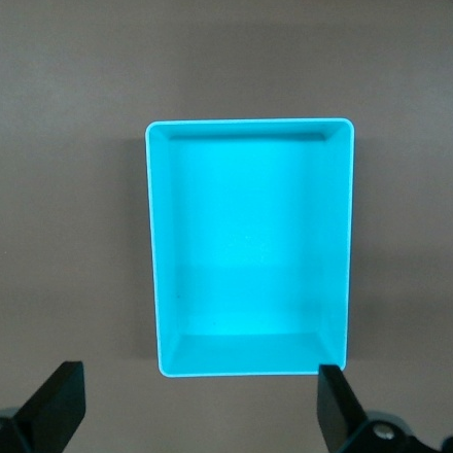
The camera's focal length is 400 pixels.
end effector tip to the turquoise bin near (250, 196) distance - 415 mm
